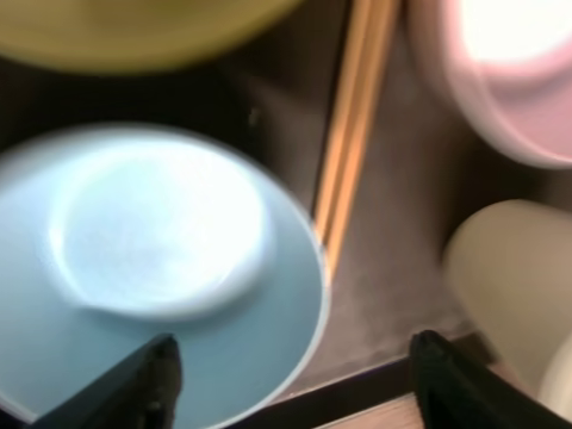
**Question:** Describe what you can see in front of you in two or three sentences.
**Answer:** Several pieces of pastel-coloured dishware, in light blue, yellow, pink and cream, sit on a dark surface. A pair of thin, light brown sticks lies between them. The dark tips of my gripper show at the bottom edge, and the picture is rather blurry.

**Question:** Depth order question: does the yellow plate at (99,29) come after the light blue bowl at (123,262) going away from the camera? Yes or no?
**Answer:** no

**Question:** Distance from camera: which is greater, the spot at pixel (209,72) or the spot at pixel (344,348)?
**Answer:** The spot at pixel (344,348) is the farther one.

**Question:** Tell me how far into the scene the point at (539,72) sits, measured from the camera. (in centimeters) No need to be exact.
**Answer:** Somewhere near 17 cm.

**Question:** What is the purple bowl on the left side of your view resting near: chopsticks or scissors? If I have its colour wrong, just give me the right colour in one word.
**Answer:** Blue

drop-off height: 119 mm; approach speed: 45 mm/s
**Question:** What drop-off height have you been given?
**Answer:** 119 mm

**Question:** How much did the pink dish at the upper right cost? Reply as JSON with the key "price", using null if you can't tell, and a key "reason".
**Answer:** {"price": null, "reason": "I can't tell what the dish cost from a photo."}

